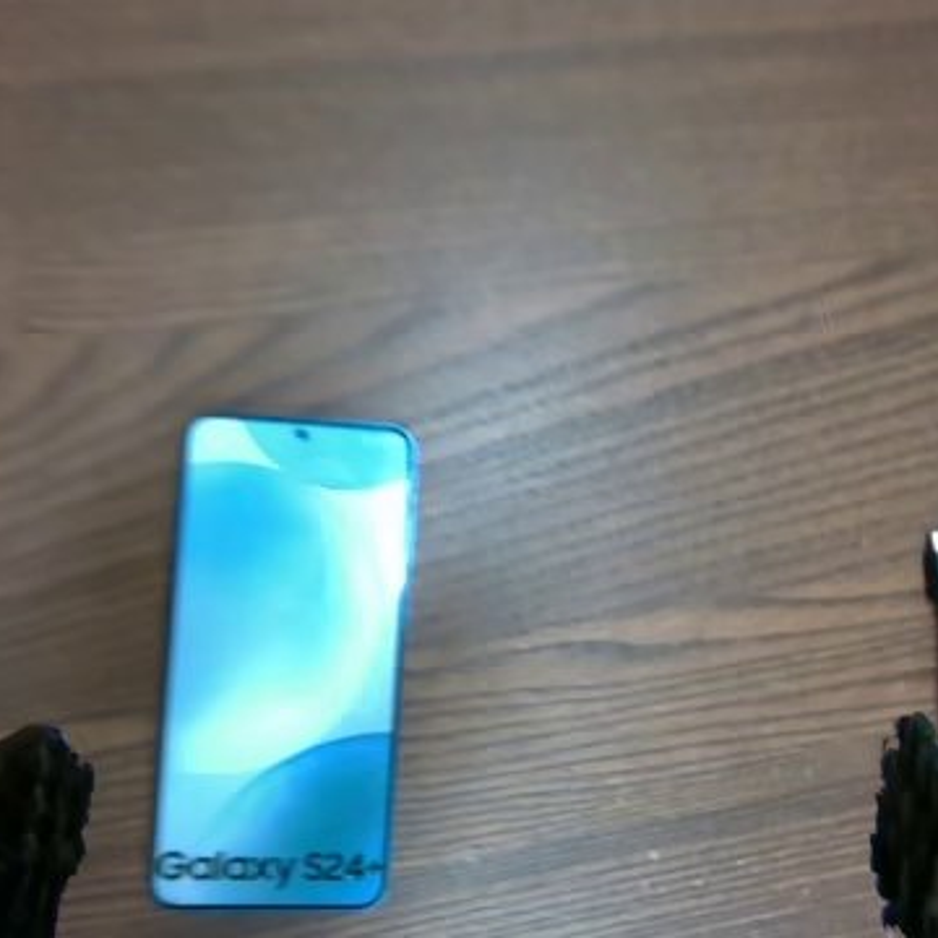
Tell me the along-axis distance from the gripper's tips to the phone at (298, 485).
Around 17 centimetres to go.
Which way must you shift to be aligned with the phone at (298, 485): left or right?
Pretty sure it's left.
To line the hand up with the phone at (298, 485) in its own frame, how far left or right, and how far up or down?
It's 6 centimetres left and 5 centimetres down in the gripper's frame.
